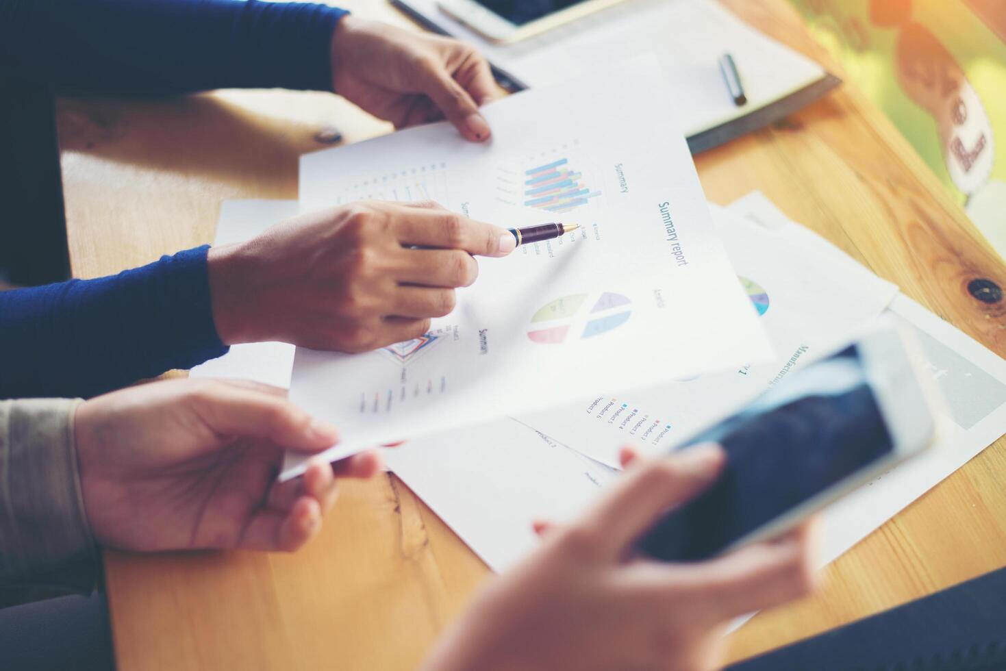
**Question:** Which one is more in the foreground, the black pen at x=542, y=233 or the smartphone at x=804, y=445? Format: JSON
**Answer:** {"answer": "smartphone"}

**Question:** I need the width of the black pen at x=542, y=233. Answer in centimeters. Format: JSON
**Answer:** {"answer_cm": 0.9}

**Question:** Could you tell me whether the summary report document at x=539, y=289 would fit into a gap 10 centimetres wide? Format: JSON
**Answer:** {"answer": false}

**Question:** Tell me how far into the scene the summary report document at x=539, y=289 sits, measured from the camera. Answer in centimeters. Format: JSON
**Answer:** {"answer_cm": 56.9}

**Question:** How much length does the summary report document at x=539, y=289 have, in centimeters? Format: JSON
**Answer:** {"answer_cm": 26.4}

